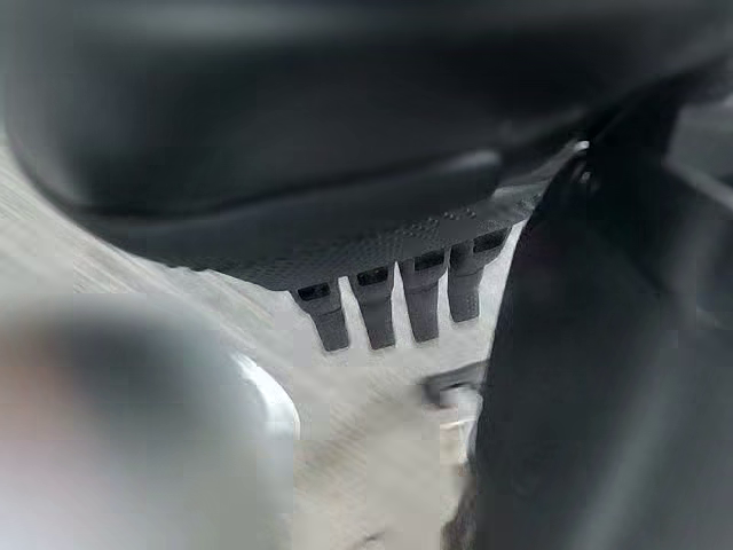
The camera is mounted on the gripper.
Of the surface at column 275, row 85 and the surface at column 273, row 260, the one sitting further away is the surface at column 273, row 260.
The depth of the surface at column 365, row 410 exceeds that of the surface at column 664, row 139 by 0.556 meters.
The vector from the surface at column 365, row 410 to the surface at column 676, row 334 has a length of 0.599 meters.
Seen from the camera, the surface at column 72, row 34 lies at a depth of 0.036 meters.
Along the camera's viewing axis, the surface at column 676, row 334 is 0.046 meters out.
